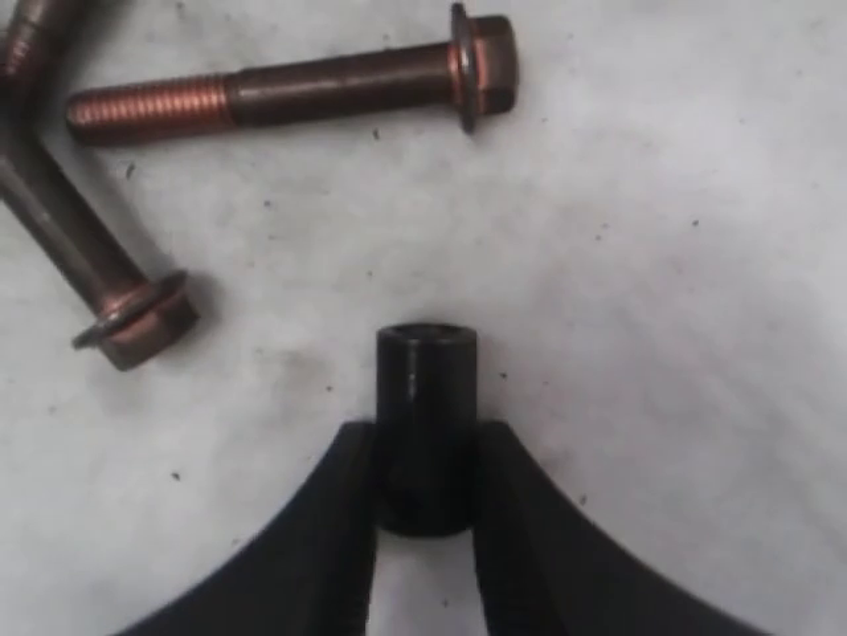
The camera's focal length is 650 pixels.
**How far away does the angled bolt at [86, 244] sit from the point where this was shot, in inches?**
I'd estimate 4.2in.

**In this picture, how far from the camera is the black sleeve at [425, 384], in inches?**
About 4.3in from the camera.

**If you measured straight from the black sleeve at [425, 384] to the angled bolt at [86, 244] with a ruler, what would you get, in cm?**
Around 6.1cm.

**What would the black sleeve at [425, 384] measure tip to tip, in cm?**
Looks like 3.6cm.

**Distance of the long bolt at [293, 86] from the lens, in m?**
Looks like 0.111m.

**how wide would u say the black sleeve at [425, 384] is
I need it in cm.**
1.7cm

